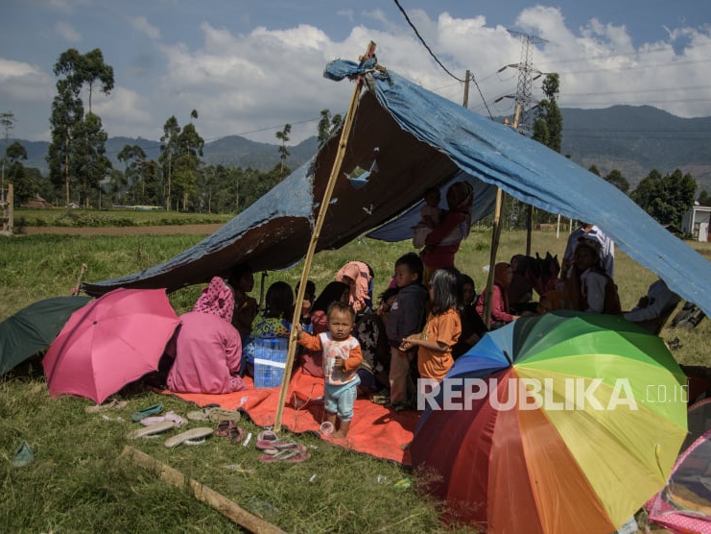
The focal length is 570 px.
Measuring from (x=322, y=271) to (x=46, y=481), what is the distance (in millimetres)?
10868

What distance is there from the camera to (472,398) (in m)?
3.32

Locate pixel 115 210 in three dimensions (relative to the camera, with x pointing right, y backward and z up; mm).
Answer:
(-19663, -47071, 4607)

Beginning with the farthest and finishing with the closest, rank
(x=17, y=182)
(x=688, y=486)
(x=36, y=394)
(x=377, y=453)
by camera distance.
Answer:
(x=17, y=182) → (x=36, y=394) → (x=377, y=453) → (x=688, y=486)

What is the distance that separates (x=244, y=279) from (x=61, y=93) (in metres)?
45.5

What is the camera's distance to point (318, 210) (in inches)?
215

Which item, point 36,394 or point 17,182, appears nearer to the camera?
point 36,394

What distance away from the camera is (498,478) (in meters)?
3.05

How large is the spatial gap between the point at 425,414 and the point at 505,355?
712 millimetres

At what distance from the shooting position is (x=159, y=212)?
49091mm

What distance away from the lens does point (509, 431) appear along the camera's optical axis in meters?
3.08

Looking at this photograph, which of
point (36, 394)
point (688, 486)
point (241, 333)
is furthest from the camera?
point (241, 333)

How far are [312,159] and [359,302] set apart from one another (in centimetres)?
229

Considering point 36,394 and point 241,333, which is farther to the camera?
point 241,333

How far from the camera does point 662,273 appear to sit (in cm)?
350

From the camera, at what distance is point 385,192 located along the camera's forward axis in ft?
21.9

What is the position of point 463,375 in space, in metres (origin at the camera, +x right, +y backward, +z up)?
(0.66, -3.44, -0.65)

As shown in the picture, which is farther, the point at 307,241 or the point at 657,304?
the point at 307,241

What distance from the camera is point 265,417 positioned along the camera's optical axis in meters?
4.97

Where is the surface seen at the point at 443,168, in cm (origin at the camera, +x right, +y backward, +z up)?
(103, -661, 114)

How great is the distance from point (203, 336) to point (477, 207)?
4735 mm

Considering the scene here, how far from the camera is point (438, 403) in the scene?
3.58 m

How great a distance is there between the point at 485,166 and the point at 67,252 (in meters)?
13.7
